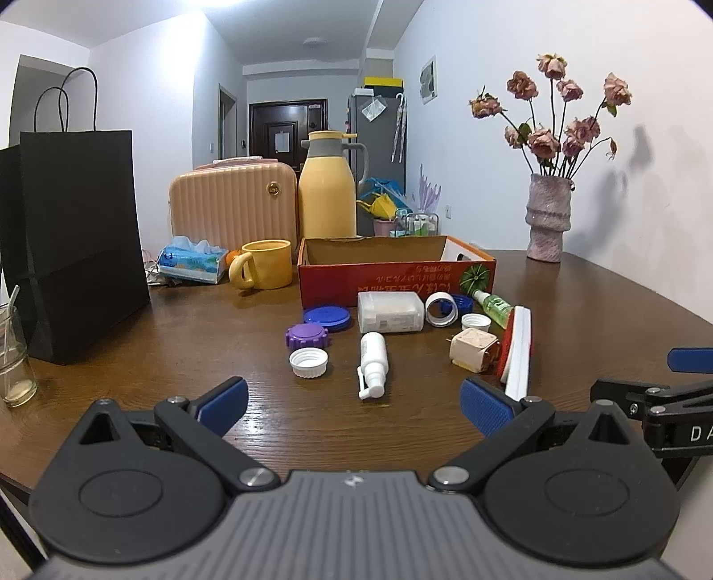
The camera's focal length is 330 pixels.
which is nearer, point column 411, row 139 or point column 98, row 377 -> point column 98, row 377
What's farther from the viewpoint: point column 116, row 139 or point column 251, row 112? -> point column 251, row 112
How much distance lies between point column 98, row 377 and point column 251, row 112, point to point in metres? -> 5.04 meters
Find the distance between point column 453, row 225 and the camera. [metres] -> 2.06 meters
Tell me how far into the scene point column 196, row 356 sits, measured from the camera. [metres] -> 0.38 meters
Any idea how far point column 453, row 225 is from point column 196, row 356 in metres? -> 1.95 meters
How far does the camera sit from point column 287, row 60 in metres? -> 3.78 meters
